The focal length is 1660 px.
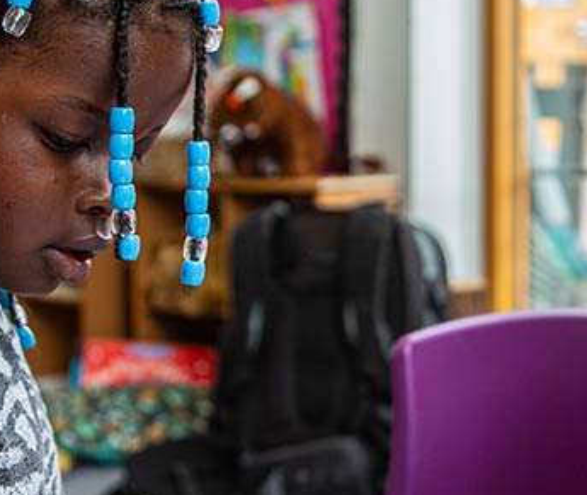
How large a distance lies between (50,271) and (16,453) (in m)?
0.10

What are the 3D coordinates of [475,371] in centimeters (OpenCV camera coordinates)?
(16, 11, 144)

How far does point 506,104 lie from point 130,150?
3.02 m

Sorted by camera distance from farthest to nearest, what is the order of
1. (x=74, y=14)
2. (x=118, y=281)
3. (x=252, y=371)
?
(x=118, y=281) > (x=252, y=371) > (x=74, y=14)

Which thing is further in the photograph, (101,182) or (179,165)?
(179,165)

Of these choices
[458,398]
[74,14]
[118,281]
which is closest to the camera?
[74,14]

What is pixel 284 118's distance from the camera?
3809 millimetres

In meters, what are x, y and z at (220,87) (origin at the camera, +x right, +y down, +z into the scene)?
(-0.18, -0.39, 4.13)

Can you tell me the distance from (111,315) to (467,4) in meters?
1.17

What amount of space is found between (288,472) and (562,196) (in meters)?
1.01

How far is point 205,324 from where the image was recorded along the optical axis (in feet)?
13.5

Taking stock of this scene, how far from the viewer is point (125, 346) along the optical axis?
3.99m

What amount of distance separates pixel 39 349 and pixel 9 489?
342 cm

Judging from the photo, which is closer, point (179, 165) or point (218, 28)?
point (218, 28)

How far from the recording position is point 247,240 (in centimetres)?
348

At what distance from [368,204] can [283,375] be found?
40cm

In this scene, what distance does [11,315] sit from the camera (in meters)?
1.02

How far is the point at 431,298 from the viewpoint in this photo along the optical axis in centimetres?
336

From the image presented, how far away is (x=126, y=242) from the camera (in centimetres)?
94

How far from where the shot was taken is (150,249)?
413 cm

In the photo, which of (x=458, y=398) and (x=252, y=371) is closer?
(x=458, y=398)

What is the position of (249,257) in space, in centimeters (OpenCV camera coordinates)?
(-9, 2, 347)

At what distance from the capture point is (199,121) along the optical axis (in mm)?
968
